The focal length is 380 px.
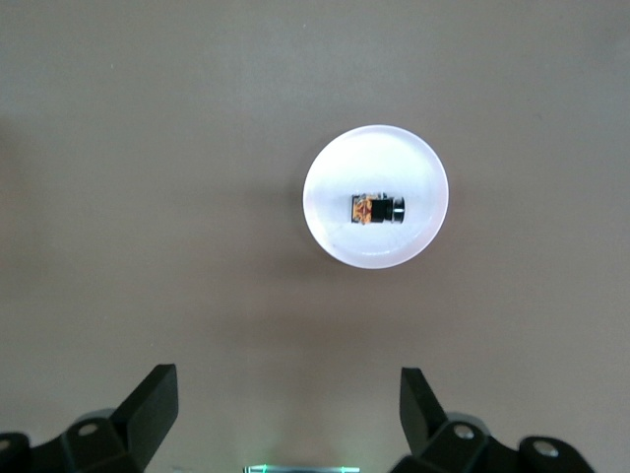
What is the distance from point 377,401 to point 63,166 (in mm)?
554

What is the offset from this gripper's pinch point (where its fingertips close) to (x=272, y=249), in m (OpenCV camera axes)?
(-0.051, -0.044, 0.357)

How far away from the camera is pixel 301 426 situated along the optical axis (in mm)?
596

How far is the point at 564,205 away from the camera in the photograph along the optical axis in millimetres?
496

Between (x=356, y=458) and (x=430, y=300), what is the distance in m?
0.30

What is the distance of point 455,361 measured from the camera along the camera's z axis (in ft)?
1.84

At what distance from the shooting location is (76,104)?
47.3cm

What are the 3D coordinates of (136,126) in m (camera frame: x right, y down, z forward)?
(-0.229, -0.141, 0.479)

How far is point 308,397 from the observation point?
1.907 feet

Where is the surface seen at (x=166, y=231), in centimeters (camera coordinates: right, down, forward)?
(-20.4, -0.9, 51.5)

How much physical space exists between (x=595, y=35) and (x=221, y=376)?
2.166 feet

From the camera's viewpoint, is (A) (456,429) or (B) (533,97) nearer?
(A) (456,429)

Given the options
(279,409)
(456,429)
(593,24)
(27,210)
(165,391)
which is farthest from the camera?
(279,409)

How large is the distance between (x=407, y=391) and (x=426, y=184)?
1.278 ft

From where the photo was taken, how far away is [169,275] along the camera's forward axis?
1.748ft

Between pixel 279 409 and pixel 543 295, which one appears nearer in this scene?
pixel 543 295

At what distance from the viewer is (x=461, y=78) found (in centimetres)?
45.7

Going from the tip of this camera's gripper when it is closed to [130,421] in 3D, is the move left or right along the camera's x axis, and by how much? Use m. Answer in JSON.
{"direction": "left", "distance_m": 0.045}

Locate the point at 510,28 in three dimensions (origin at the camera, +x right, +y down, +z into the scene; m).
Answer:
(0.226, -0.245, 0.441)

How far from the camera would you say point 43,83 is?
46.7cm

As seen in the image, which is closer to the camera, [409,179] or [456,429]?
[456,429]

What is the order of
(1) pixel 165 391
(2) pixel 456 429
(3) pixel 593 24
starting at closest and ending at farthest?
(2) pixel 456 429, (1) pixel 165 391, (3) pixel 593 24

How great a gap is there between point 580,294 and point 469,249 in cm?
17.5

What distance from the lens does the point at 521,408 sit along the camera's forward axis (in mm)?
580

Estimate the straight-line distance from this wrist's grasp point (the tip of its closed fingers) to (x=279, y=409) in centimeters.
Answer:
47.4

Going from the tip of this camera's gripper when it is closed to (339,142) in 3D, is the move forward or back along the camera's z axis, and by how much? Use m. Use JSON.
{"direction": "forward", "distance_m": 0.304}

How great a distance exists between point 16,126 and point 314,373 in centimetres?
52.1
